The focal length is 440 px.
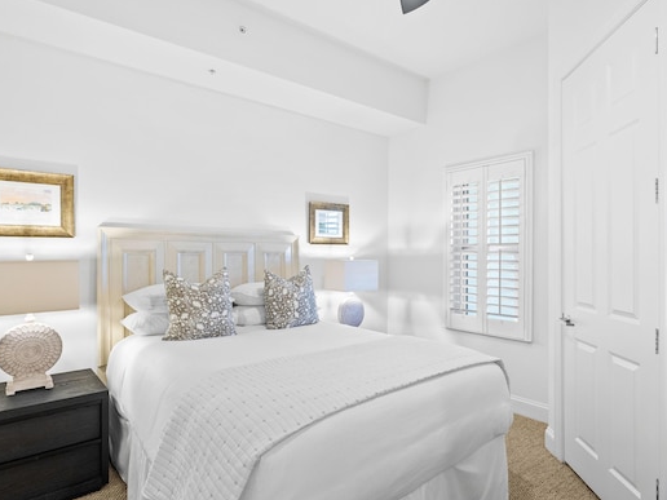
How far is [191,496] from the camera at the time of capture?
141cm

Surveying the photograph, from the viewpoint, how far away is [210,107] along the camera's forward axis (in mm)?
3524

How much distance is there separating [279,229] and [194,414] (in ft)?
8.09

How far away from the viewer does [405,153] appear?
15.3ft

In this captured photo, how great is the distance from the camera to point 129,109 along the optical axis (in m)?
3.12

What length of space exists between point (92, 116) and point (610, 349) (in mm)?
3409

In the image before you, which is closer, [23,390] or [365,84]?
[23,390]

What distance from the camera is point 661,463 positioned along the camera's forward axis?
5.89 ft

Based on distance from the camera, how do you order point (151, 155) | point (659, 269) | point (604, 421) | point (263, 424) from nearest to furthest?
point (263, 424) → point (659, 269) → point (604, 421) → point (151, 155)

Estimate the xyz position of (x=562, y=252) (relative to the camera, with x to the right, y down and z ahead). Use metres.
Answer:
(1.42, 0.02, 2.69)

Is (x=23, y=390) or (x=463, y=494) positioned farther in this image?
(x=23, y=390)

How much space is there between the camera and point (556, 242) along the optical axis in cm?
274

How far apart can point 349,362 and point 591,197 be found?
159 cm

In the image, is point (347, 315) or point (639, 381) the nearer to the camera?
point (639, 381)

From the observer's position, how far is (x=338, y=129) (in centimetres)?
440

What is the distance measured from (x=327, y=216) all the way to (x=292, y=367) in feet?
8.14

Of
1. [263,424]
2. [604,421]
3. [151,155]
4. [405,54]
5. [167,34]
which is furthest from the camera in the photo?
[405,54]

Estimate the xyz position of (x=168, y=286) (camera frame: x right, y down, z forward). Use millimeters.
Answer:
(-1045, 230, 2767)

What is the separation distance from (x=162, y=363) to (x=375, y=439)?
1.17 meters

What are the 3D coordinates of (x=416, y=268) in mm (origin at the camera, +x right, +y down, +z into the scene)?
(863, 188, 4512)

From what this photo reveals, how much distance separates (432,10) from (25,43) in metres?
2.69

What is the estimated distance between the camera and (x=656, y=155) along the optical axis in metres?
1.84

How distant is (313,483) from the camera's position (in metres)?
1.38
